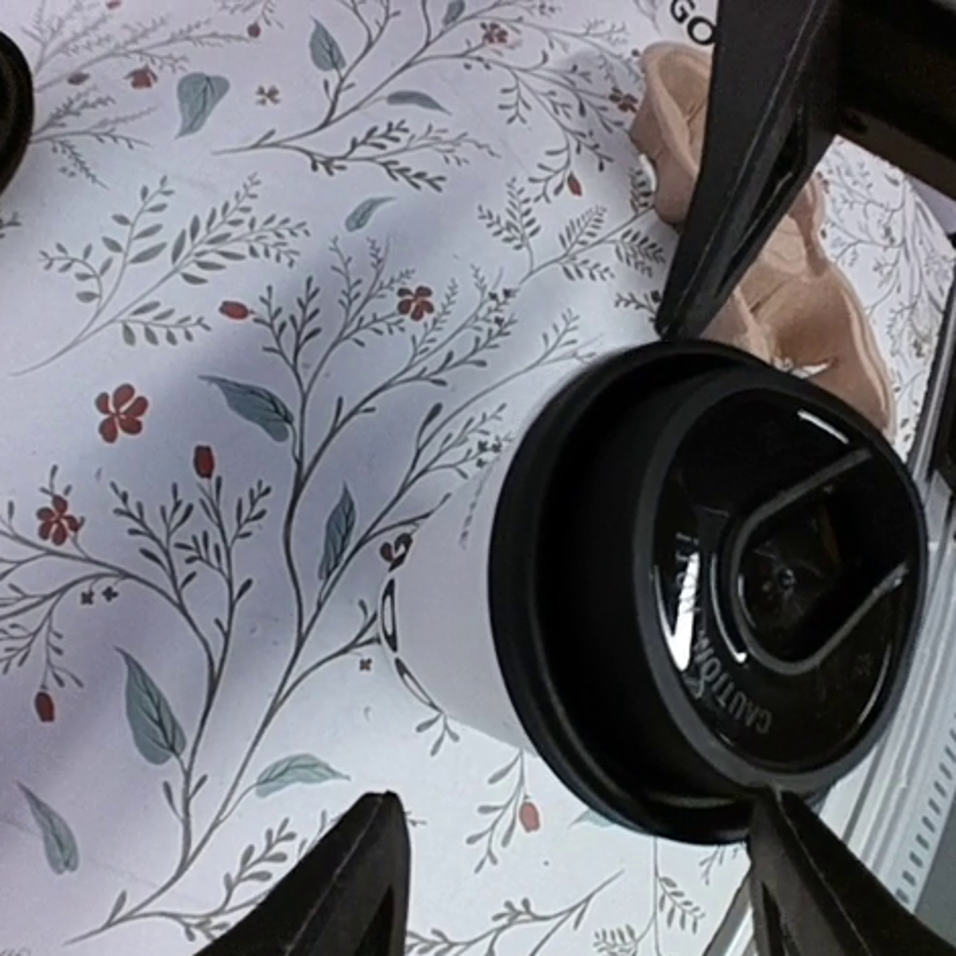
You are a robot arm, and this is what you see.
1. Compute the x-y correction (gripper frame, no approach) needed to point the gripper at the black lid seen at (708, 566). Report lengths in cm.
right: 1.9 centimetres / up: 3.1 centimetres
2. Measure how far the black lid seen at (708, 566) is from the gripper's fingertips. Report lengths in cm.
about 4.4 centimetres
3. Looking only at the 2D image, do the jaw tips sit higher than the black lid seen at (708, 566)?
no
